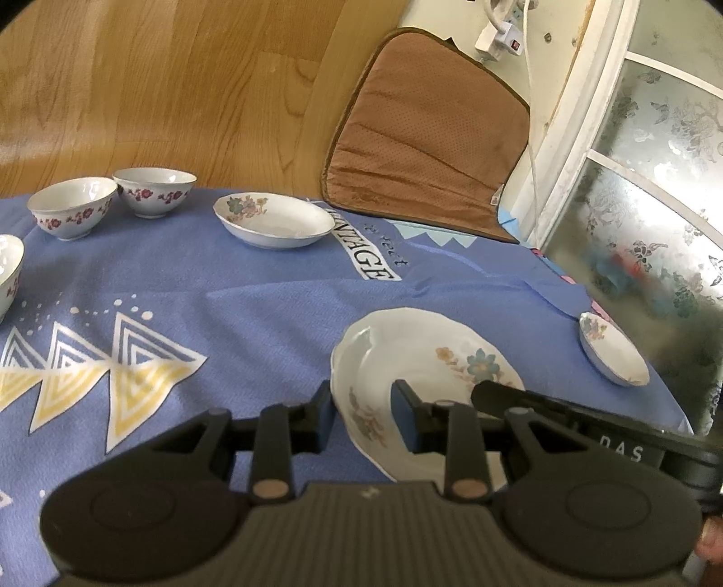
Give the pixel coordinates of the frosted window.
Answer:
[640,226]

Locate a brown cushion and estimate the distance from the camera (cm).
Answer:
(425, 135), 48.5 cm

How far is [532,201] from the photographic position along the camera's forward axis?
2.175 ft

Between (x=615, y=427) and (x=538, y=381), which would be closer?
(x=615, y=427)

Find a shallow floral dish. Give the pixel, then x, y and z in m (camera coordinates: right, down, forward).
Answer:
[273,220], at (-0.100, -0.093, 0.330)

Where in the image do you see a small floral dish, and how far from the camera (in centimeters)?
[613, 354], 32.3 centimeters

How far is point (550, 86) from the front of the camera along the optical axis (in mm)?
515

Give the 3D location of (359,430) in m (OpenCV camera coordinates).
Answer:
(-0.005, 0.052, 0.138)

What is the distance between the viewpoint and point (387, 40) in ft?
1.203

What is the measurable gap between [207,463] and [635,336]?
0.717 meters

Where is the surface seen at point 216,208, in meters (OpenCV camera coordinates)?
(-0.141, -0.093, 0.277)

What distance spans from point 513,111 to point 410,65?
0.238 meters

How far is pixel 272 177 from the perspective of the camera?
17.08 inches

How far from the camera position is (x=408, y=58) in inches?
15.33

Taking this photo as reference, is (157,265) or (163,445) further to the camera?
(157,265)

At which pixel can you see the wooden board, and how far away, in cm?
[158, 90], 30.2 cm

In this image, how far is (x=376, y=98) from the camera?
422 millimetres

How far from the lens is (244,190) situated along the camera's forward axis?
388 millimetres

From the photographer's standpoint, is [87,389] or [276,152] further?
[276,152]

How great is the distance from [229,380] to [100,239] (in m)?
0.190

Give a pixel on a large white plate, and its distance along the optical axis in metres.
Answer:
(429, 356), 0.189 metres

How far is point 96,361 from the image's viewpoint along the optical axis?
133 mm

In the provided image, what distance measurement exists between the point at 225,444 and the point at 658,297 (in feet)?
2.291
